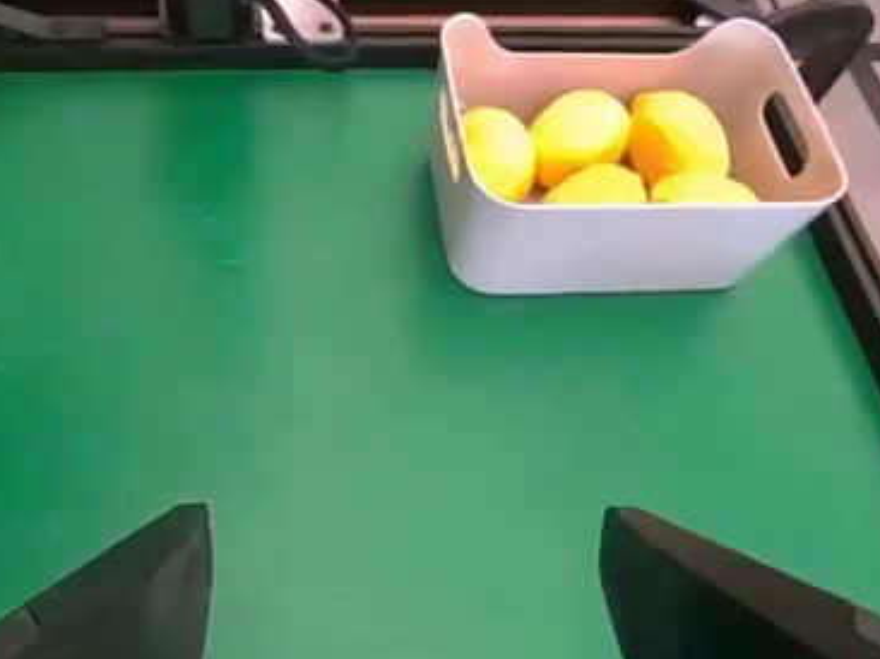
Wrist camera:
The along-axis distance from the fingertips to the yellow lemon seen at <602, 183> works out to 0.346 m.
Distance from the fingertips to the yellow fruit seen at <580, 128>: 0.396 m.
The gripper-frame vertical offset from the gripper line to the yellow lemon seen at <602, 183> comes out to 0.021 m up.
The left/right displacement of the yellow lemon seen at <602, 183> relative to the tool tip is 0.136 m to the right.
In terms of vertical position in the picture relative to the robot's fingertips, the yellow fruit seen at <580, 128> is further up.
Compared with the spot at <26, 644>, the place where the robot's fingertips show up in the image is higher.
